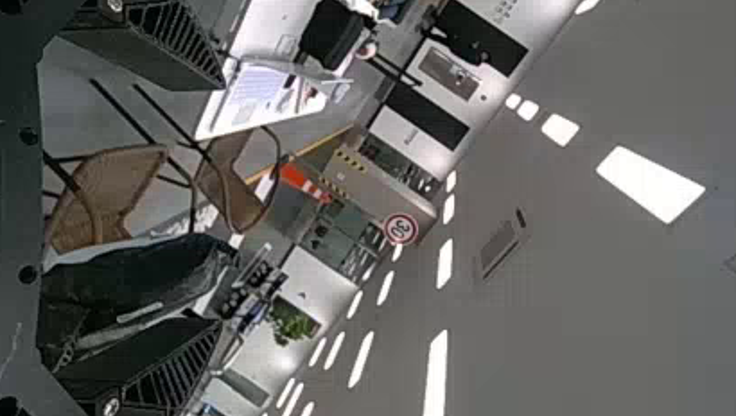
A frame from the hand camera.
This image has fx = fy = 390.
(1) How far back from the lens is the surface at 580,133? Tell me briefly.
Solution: Approximately 4.21 m.
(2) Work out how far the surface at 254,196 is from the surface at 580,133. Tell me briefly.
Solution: approx 3.61 m
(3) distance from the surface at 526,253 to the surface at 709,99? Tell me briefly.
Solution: Around 1.76 m.
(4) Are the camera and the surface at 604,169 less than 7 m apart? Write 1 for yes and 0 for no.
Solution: 1
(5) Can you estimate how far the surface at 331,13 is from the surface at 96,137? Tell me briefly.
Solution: Somewhere around 1.28 m.
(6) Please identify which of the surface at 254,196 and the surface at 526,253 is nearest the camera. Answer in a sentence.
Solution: The surface at 254,196 is nearer.
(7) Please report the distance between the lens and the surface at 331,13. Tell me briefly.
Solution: Approximately 1.28 m.
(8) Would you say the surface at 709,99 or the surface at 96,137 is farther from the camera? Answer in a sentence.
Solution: The surface at 709,99 is further.
